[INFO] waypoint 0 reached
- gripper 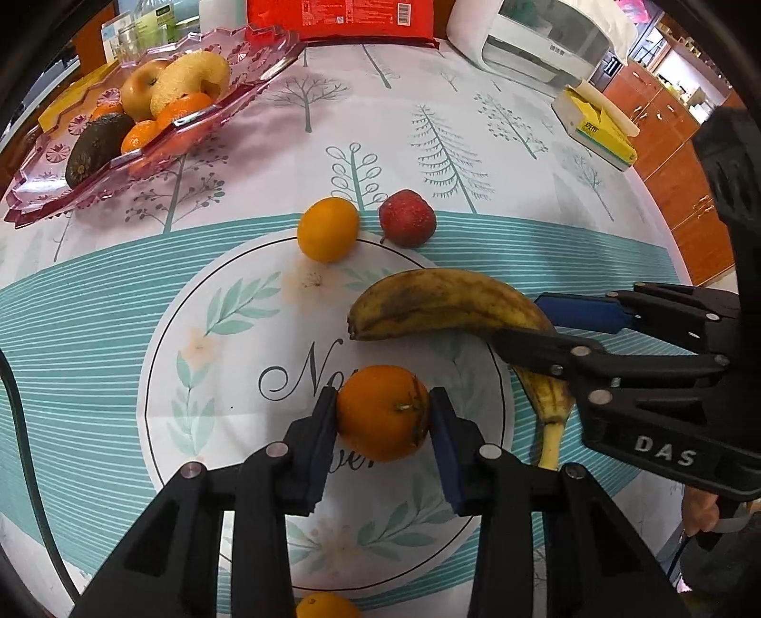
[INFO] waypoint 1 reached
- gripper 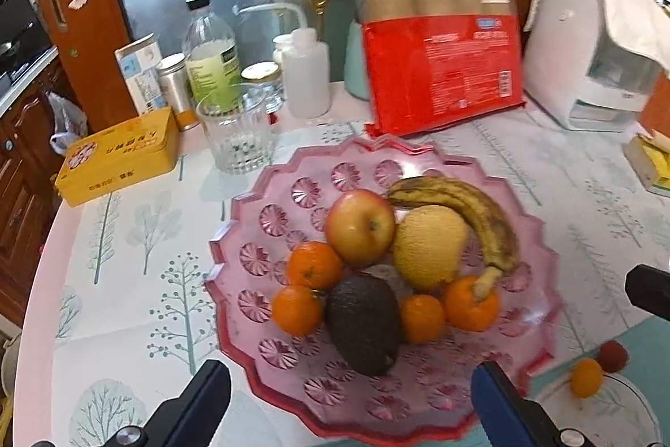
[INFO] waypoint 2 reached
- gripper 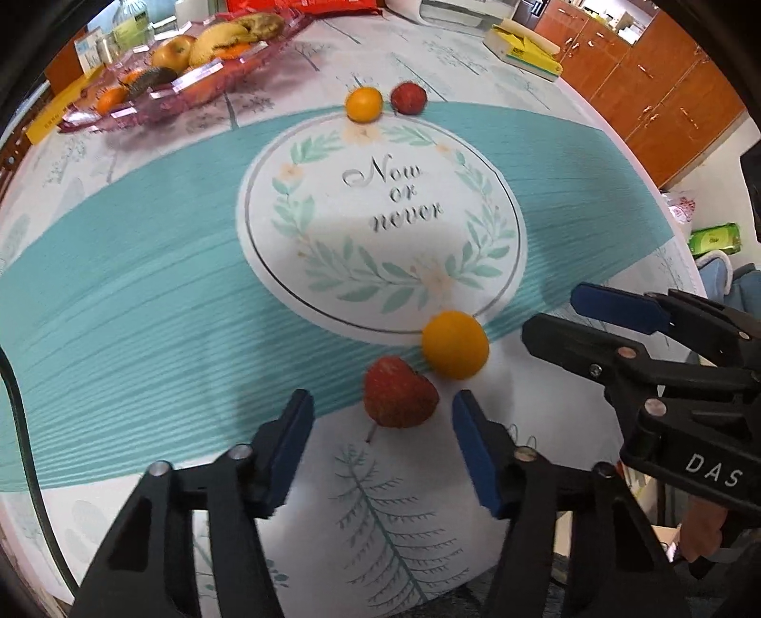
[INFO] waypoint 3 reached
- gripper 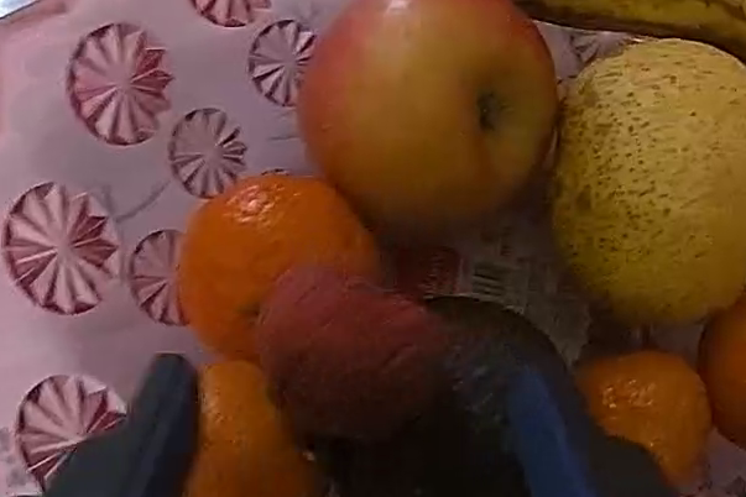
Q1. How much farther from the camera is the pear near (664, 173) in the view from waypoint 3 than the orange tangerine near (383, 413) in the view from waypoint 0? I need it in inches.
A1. 2.3 inches

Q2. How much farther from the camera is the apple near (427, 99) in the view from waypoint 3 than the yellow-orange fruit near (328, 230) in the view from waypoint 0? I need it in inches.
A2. 1.0 inches

